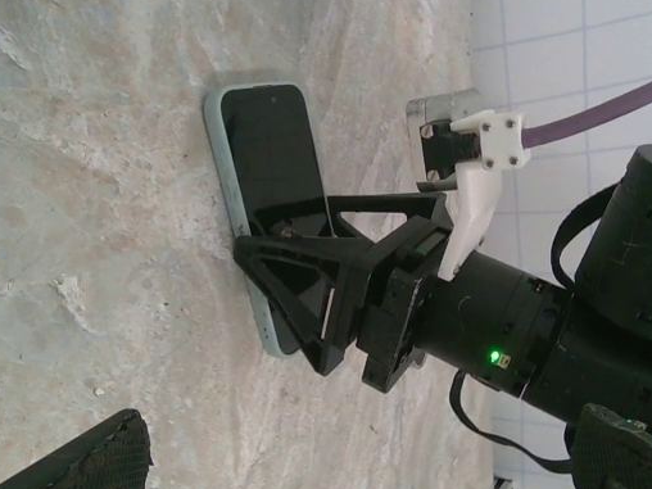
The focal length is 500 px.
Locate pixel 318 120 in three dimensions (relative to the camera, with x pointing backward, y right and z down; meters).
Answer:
(-0.333, -0.004, -0.081)

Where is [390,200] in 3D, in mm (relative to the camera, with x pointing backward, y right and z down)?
(-294, 38, -25)

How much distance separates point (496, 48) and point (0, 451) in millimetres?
654

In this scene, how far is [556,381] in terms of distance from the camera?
0.674 feet

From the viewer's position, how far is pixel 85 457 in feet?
0.248

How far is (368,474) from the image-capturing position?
0.367 m

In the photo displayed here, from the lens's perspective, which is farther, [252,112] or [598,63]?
[598,63]

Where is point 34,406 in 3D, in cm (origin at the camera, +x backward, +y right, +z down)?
(-18.4, -10.5, 5.8)

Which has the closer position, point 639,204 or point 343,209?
point 639,204

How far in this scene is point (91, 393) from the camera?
0.201 metres

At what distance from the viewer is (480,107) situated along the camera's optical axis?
8.14 inches

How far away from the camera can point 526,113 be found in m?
0.623

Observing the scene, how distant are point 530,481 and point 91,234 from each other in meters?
0.663

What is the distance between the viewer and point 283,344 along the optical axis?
0.286 metres

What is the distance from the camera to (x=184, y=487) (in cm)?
23.4

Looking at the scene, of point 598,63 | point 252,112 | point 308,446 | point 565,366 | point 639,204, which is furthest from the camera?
point 598,63

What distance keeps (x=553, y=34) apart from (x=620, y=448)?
638 millimetres

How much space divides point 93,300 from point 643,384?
221 millimetres

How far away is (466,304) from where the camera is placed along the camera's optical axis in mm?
223

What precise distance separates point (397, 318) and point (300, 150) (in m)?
0.130

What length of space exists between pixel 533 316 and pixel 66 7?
22.7cm

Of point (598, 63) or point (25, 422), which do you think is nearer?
point (25, 422)

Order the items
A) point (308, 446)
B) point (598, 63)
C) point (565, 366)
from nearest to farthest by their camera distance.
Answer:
point (565, 366) → point (308, 446) → point (598, 63)
